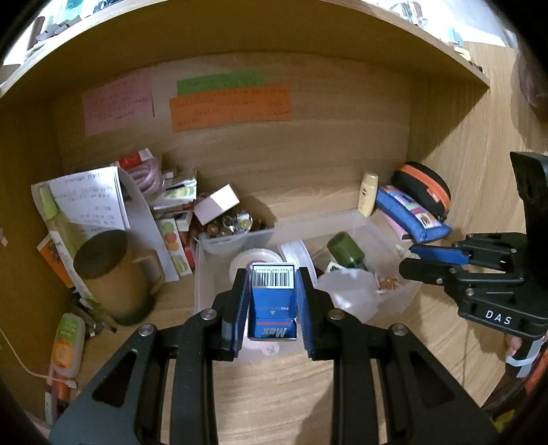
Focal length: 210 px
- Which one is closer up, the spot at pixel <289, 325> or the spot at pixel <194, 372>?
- the spot at pixel <194, 372>
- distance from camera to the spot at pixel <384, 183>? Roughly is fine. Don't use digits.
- forty-six centimetres
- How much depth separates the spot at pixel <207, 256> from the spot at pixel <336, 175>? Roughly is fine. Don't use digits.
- thirteen centimetres
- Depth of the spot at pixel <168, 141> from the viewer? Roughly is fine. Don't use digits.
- thirty centimetres
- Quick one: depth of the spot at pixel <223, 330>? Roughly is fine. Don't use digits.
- seven centimetres
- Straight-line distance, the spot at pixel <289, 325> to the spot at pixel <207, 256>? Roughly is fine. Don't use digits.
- twenty-one centimetres
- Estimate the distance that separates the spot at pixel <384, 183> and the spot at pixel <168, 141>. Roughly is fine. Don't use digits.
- forty-seven centimetres
